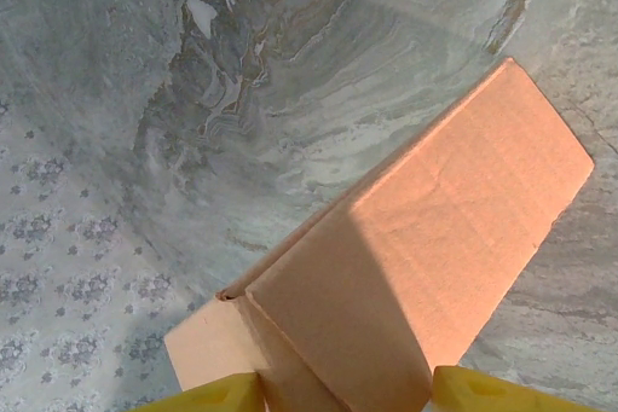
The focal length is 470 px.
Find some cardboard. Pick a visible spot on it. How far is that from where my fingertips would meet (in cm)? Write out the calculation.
Where the fingertips would meet: at (350, 391), depth: about 9.3 cm
Cardboard: at (385, 285), depth: about 9.5 cm
Forward = object depth - fingertip depth = 9.5 - 9.3 = 0.2 cm
Right of the fingertips: about 0.7 cm
Down from the fingertips: about -2.1 cm
Total distance = sqrt(forward^2 + right^2 + down^2) = sqrt(0.2^2 + 0.7^2 + (-2.1)^2) = 2.2 cm
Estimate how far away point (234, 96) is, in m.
0.246
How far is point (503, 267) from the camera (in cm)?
11.2
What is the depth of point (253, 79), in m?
0.224
